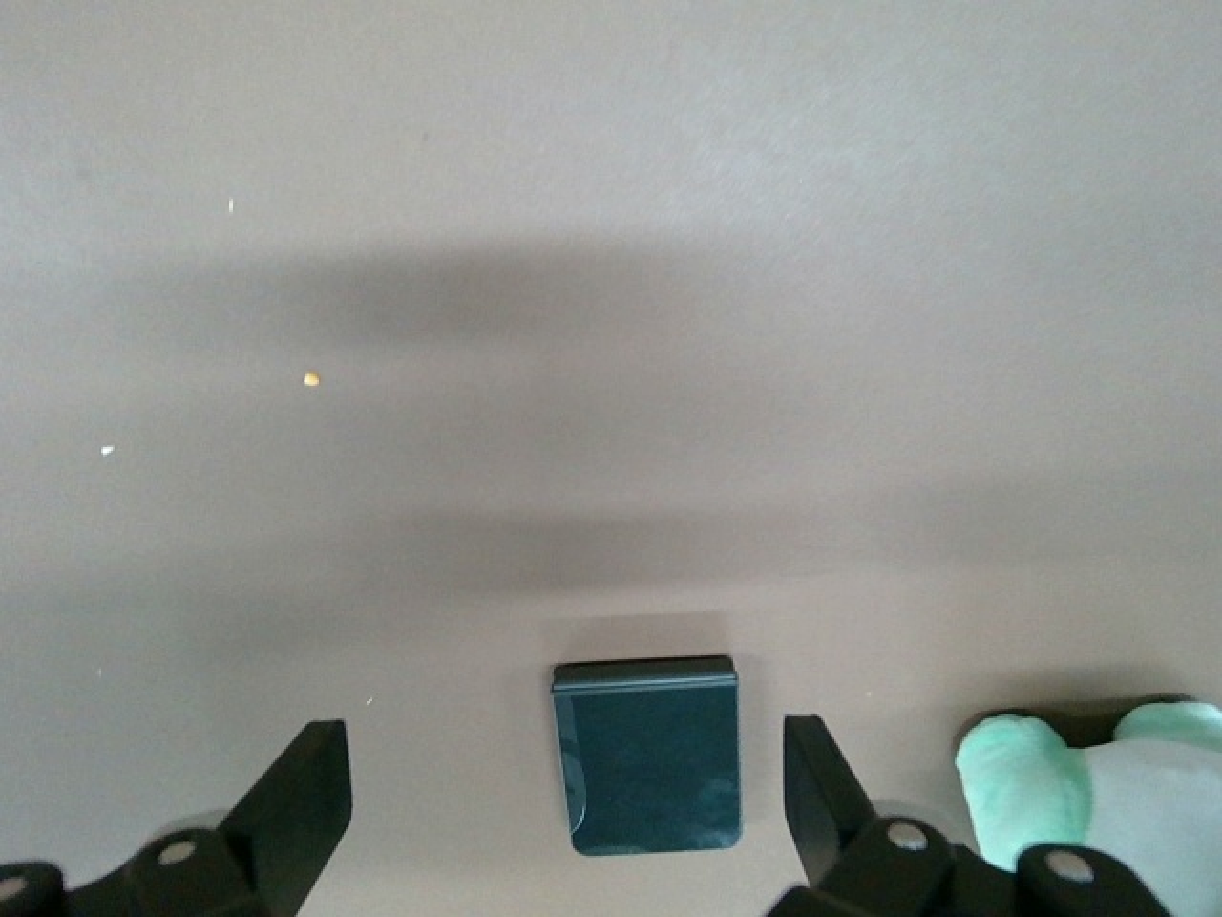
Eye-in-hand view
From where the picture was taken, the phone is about 291 millimetres away.
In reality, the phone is 69 millimetres wide.
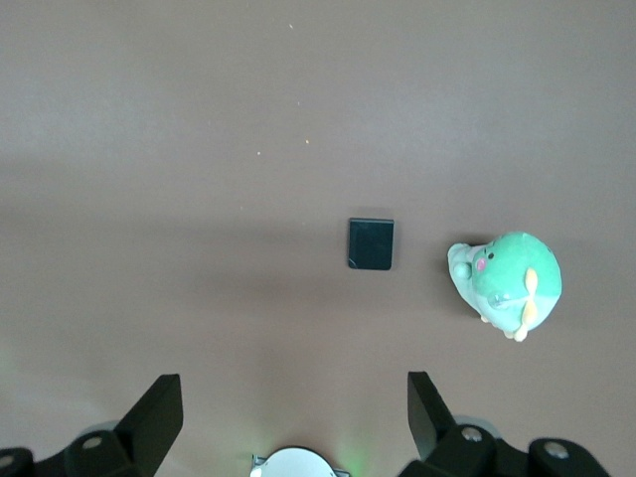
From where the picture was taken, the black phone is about 629 millimetres away.
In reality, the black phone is 72 millimetres wide.
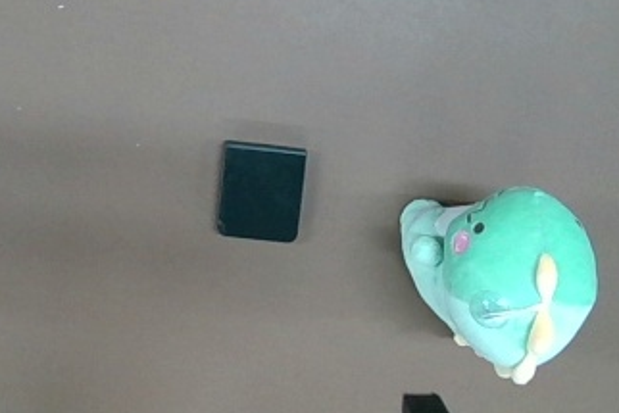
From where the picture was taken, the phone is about 652 millimetres away.
